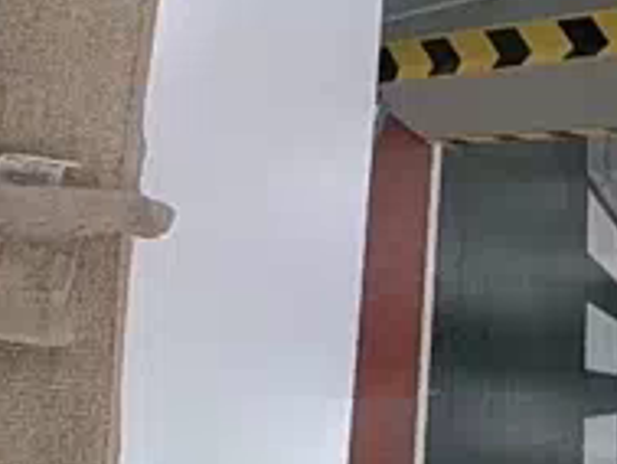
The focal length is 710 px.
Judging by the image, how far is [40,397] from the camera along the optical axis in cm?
25.6

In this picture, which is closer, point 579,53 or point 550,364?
point 579,53

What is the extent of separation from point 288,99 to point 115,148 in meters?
0.15

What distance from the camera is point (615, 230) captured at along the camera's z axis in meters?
7.62

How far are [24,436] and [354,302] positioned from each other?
27.3cm

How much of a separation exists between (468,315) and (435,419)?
60.2 centimetres

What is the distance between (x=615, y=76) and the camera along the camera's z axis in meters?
2.16

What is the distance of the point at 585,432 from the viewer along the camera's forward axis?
6042 millimetres

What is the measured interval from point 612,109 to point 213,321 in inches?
91.65

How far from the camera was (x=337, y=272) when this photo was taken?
0.47 metres

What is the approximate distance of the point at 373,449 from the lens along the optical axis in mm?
2656

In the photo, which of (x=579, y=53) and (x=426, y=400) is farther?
(x=426, y=400)

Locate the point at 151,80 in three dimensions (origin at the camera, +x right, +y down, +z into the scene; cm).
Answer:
(-7.1, -6.9, 31.4)

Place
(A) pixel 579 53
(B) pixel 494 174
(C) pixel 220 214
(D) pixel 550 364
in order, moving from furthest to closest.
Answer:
(D) pixel 550 364
(B) pixel 494 174
(A) pixel 579 53
(C) pixel 220 214

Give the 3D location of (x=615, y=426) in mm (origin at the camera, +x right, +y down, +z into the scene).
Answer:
(2857, 1838, 7302)

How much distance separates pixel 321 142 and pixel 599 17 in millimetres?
1754

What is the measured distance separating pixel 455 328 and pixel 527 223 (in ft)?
4.58

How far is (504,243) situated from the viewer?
4.10m

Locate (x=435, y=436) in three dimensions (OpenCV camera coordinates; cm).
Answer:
(52.5, 86.9, 316.9)

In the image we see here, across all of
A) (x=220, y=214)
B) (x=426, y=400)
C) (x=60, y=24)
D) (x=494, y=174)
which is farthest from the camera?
(x=494, y=174)

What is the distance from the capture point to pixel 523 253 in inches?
176.18

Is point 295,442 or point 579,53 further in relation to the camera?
point 579,53

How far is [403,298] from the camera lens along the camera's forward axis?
2.88m
